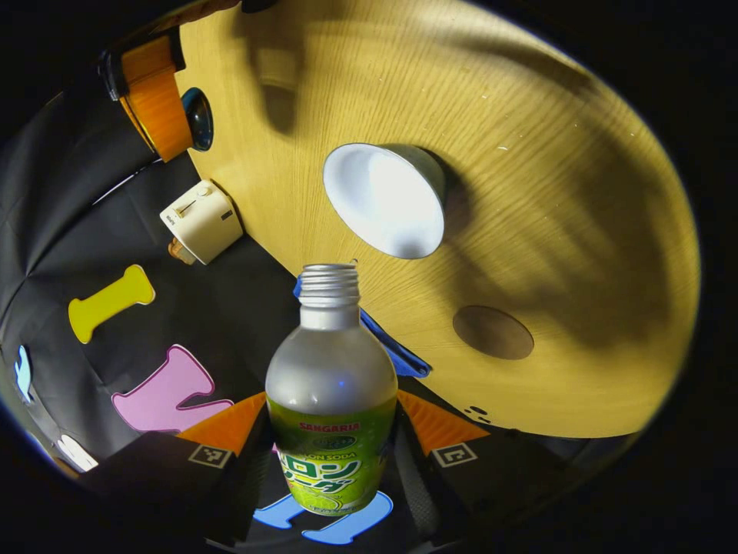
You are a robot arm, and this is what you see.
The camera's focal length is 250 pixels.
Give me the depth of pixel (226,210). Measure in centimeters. 52.4
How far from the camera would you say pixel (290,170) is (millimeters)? 277
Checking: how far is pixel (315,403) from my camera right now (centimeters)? 8.0
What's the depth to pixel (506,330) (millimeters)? 248
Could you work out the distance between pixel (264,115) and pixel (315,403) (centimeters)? 31.4
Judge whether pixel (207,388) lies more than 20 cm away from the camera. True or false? True.
